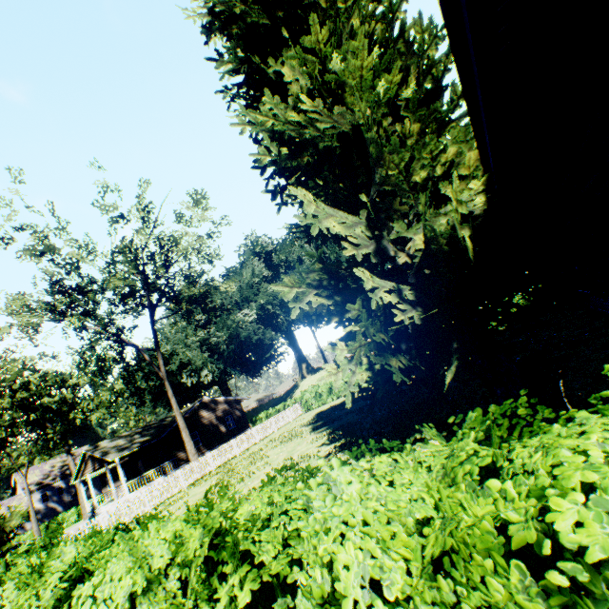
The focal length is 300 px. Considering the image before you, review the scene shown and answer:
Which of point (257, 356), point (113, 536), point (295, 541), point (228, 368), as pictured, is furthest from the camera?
point (257, 356)

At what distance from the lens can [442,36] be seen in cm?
822

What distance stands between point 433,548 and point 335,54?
29.9 feet

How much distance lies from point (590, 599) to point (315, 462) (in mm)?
11782

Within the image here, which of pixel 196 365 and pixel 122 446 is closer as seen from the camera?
pixel 122 446

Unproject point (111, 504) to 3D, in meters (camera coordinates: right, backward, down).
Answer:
(-18.05, -28.52, 18.76)

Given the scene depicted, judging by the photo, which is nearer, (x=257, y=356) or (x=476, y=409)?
(x=476, y=409)

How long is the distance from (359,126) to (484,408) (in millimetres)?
8157

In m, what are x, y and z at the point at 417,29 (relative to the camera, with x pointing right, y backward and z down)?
(2.85, -7.70, -6.97)

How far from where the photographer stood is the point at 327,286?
8.94 metres

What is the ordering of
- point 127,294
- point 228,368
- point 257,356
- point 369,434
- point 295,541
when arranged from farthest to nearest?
point 257,356
point 228,368
point 127,294
point 369,434
point 295,541

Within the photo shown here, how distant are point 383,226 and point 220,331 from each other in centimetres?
3778

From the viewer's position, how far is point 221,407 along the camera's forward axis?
3731cm

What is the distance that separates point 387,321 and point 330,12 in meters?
9.37

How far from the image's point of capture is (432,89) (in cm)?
851

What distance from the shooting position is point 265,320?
5078 cm

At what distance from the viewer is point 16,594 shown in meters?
5.02

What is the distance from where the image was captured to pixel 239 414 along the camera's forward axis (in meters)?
38.7

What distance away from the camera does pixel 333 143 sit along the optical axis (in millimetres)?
8219

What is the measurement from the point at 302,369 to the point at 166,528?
5817 centimetres

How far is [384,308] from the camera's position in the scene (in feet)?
21.7

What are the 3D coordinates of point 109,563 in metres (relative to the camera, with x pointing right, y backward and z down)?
(-2.03, -3.17, 2.70)

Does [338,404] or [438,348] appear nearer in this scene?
[438,348]
